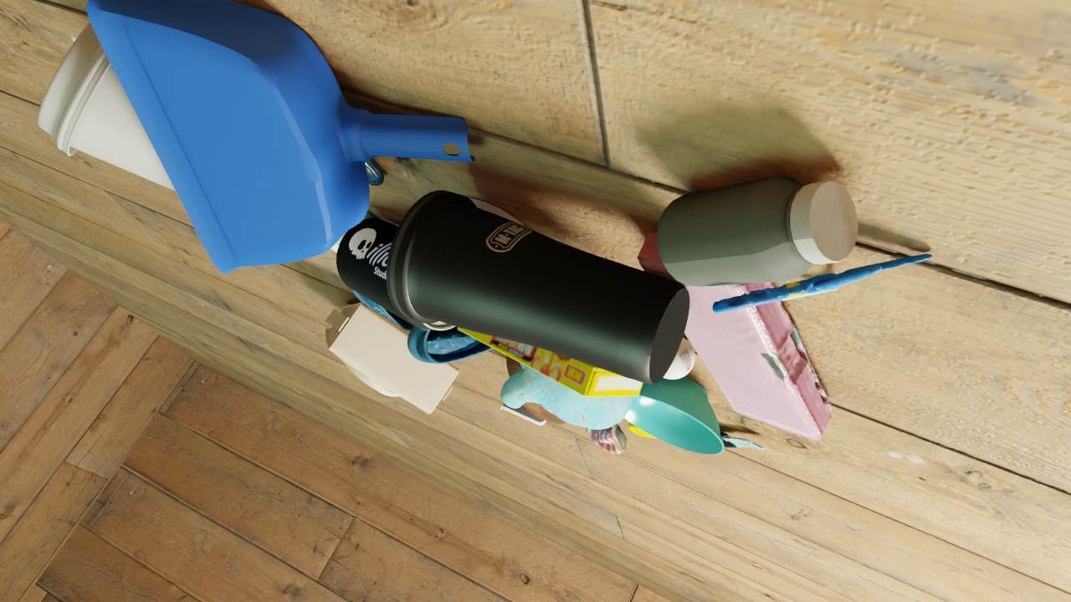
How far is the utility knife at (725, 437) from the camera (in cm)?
88.3
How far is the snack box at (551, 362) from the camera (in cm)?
63.8
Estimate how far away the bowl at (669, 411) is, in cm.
78.4
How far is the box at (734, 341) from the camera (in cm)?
60.3
